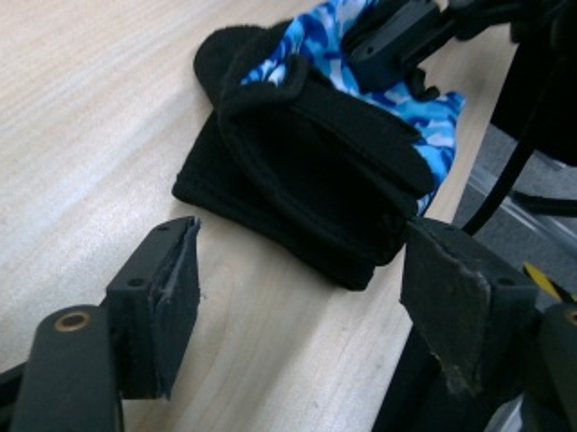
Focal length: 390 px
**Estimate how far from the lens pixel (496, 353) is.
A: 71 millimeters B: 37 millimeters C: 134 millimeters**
A

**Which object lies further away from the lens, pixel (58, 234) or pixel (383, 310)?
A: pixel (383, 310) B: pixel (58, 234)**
A

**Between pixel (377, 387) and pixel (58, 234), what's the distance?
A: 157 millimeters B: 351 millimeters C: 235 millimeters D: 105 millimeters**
D

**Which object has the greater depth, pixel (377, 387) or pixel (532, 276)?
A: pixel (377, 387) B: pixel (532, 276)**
B

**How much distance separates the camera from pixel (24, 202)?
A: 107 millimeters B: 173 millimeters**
A

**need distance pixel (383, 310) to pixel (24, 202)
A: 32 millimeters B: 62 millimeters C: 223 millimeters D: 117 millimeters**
D

